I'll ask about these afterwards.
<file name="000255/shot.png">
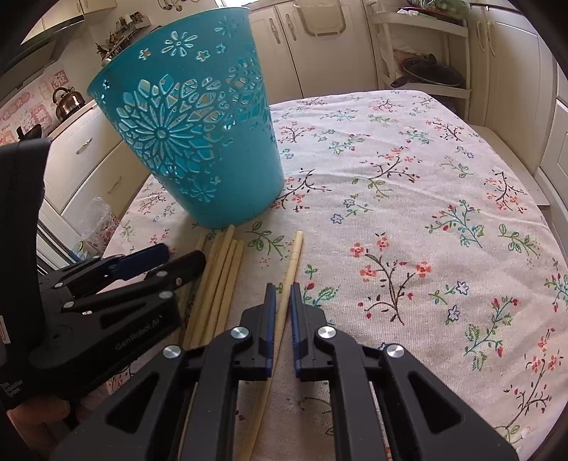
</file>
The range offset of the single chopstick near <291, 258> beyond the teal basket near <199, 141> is 3.1cm.
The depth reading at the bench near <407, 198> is 15.1cm.
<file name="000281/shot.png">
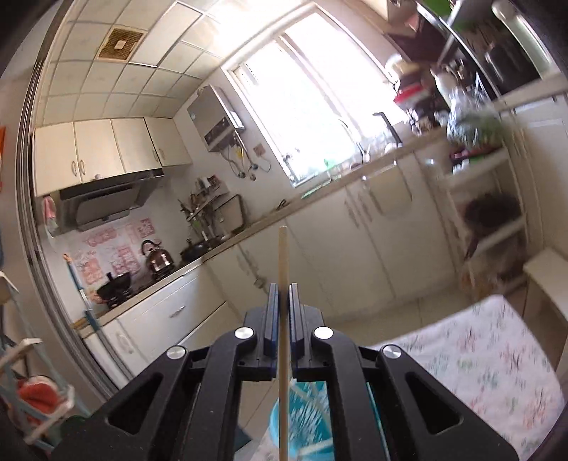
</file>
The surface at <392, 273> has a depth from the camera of 101.4cm.
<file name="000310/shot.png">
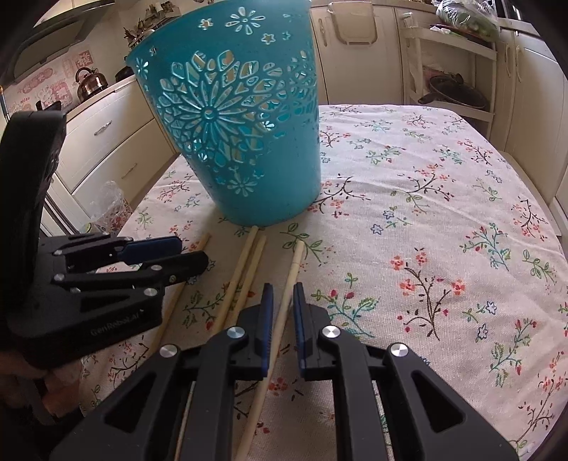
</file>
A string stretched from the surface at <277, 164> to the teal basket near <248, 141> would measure 2.6cm.
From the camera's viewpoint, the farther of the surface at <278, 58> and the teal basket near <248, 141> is the teal basket near <248, 141>.
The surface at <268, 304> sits 10.2cm from the camera.
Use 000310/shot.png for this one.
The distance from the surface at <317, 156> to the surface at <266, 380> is 15.6cm.
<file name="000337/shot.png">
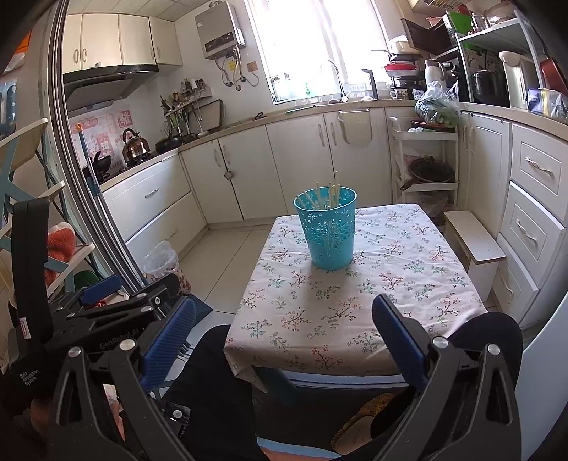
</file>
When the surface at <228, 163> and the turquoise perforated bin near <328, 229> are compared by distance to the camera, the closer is the turquoise perforated bin near <328, 229>.
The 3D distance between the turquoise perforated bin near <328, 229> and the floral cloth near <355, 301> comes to 15.1cm.
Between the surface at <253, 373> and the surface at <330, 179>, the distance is 121.2cm.
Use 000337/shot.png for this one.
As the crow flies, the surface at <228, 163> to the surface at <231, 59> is 104.3cm.
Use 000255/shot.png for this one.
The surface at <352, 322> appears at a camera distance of 10.9cm.
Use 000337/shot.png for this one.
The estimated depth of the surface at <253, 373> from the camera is 39.4cm.
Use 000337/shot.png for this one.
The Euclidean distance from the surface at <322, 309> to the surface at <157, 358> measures 36.4cm.
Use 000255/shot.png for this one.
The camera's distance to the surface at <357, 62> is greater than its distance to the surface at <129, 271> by 55.2cm.
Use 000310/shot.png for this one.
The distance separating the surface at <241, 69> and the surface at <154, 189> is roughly 24.9cm.
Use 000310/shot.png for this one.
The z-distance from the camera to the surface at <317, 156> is 16.0cm.
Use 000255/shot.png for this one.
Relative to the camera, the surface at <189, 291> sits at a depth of 15.2cm.
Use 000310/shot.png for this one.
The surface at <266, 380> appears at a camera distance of 9.9cm.
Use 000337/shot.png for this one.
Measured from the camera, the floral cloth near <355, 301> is 39.3cm away.
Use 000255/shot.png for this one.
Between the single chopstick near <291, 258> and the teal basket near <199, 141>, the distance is 9.7cm.
